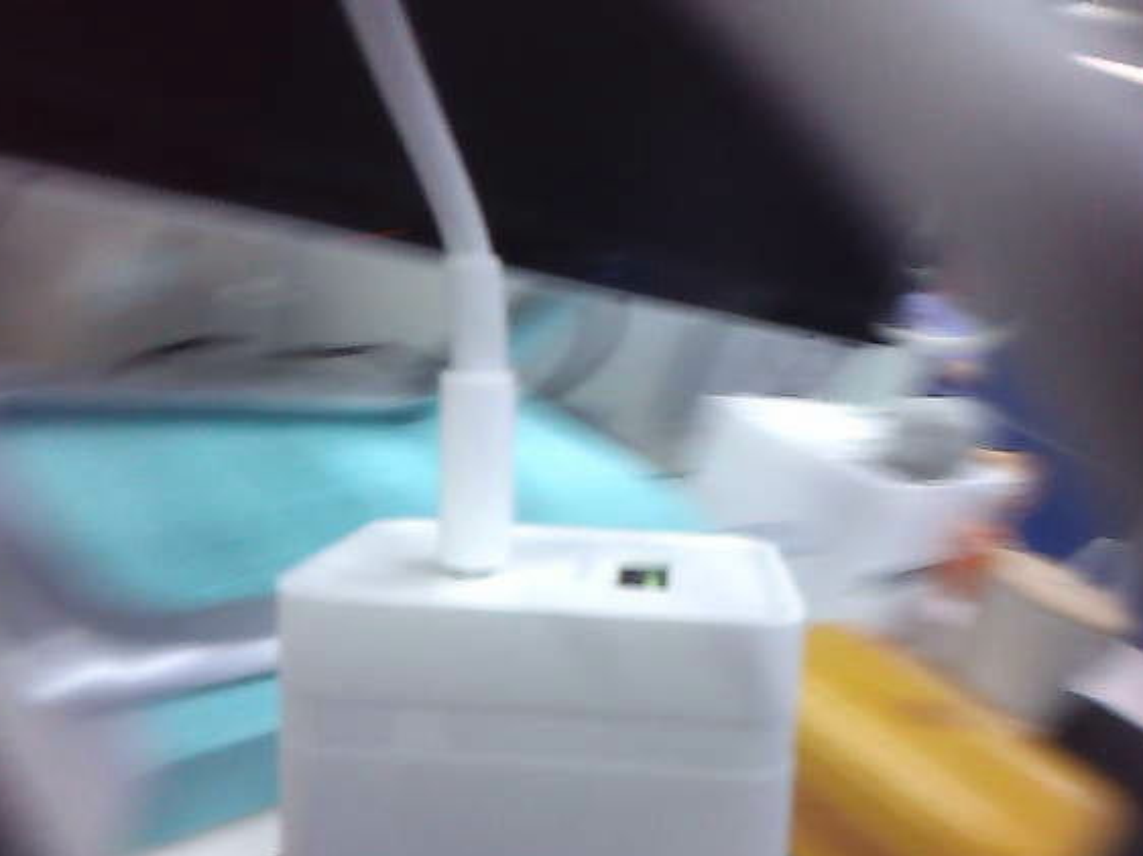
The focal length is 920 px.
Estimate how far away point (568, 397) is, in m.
0.546
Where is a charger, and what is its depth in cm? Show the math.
Location: (535, 755)
Endpoints: (283, 748), (790, 748)
Size in the image = 790 - 283 = 507 px
Real size: about 4.0 cm
Distance from the camera = focal length * real size / size in the image = 920 * 4.0 / 507 = 7.3 cm
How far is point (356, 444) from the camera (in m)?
0.326
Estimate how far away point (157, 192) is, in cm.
18.0
